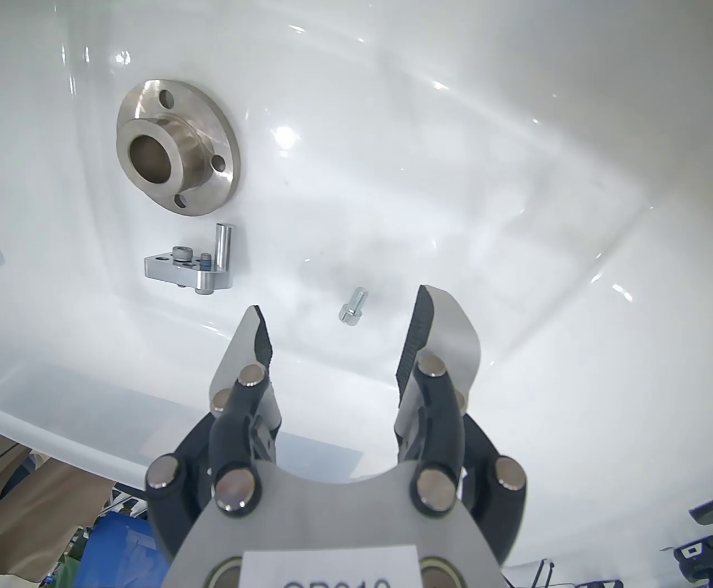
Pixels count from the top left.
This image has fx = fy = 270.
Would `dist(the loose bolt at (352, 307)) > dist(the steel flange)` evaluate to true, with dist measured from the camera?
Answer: yes
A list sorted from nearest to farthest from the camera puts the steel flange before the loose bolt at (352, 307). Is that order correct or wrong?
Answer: correct
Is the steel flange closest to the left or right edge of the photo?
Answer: left
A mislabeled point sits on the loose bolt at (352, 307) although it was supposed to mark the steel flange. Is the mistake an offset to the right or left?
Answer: right
